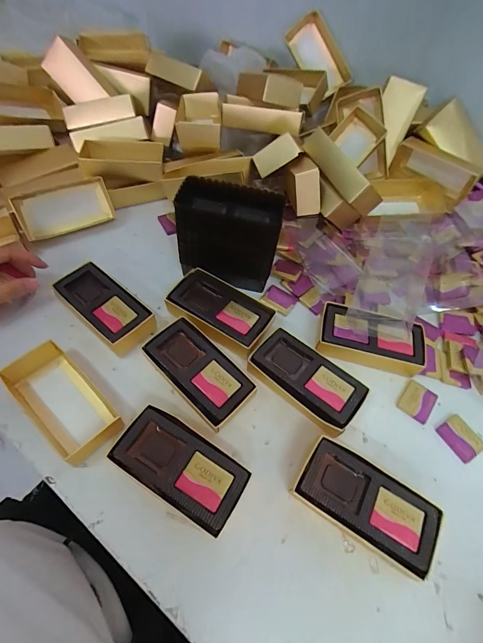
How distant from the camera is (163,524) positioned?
0.926 ft

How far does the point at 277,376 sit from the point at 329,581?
0.172 metres

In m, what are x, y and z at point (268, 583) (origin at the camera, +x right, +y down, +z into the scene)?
(0.022, 0.209, 0.262)

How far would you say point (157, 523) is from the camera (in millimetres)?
282

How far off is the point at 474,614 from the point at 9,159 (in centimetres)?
74.7

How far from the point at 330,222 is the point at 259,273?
131mm

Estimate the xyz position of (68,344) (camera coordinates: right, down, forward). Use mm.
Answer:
(-194, 25, 368)

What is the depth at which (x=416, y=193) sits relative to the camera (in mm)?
493

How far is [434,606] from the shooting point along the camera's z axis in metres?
0.264

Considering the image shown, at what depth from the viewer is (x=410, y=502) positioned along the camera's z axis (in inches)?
10.87

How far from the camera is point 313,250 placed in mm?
462

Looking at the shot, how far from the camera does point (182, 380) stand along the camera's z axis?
12.76 inches

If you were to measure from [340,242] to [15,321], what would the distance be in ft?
1.385

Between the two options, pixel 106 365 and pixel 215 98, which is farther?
pixel 215 98

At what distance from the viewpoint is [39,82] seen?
0.556m

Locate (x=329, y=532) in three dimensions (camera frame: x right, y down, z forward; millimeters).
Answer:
(77, 184, 288)

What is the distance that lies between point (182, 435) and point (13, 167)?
462 mm

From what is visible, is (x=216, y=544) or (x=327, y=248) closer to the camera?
(x=216, y=544)

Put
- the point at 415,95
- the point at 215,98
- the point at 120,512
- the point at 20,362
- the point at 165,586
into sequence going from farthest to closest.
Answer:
1. the point at 215,98
2. the point at 415,95
3. the point at 20,362
4. the point at 120,512
5. the point at 165,586

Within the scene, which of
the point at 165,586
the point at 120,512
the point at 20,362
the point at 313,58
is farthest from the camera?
the point at 313,58

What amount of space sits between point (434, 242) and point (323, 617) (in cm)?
45.3

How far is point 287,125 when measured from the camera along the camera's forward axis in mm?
488
